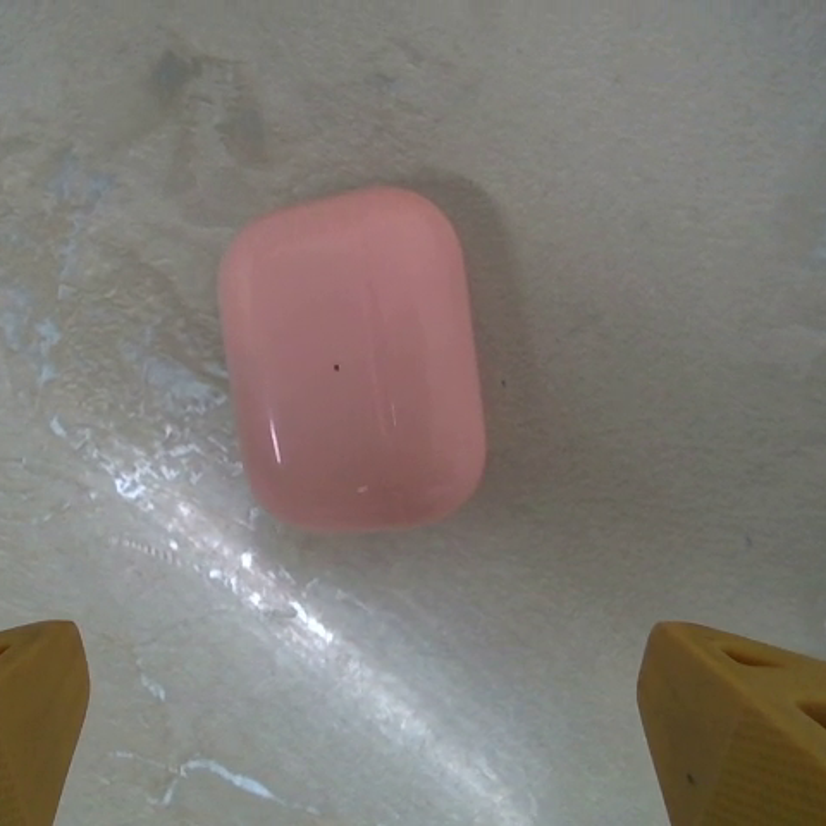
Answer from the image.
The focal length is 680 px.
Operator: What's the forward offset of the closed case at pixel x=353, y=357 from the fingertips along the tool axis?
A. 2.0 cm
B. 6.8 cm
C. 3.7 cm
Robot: C. 3.7 cm
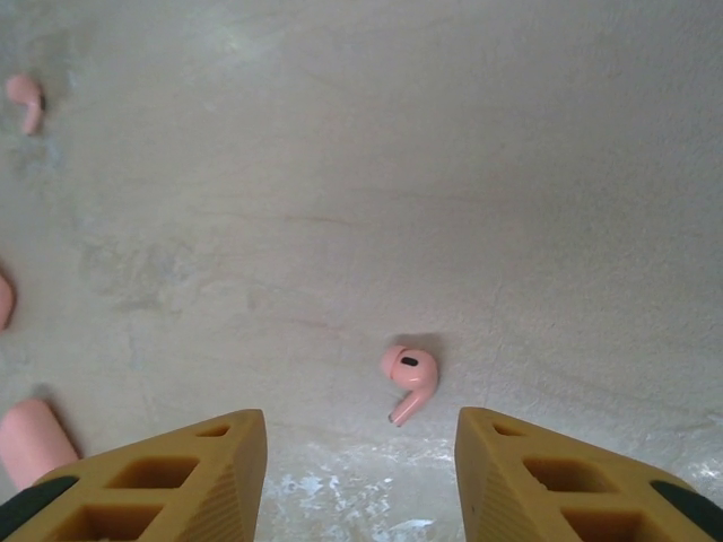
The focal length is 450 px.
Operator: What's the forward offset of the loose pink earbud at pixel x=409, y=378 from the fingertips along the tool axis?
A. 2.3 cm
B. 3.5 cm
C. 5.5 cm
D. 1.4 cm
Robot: C. 5.5 cm
